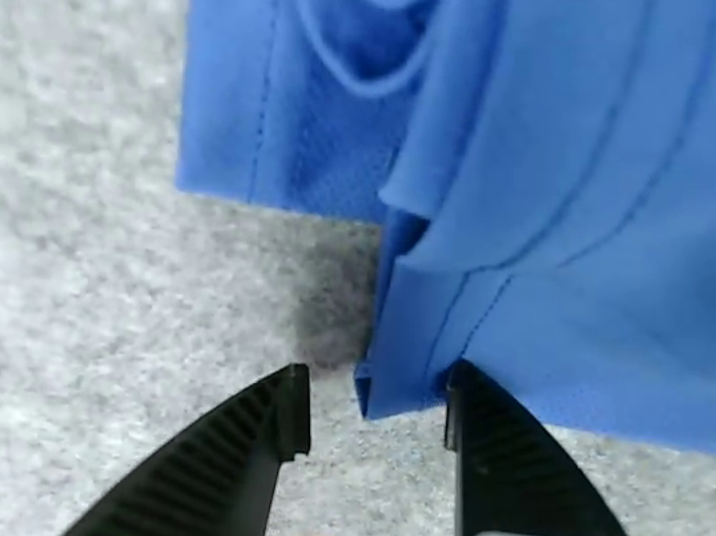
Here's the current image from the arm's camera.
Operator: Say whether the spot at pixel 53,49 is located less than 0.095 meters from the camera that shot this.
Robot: yep
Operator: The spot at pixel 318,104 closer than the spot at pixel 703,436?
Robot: yep
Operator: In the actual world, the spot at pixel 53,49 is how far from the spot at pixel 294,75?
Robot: Close to 0.031 meters.
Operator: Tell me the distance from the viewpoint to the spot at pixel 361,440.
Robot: The camera is 0.135 meters from the spot at pixel 361,440.
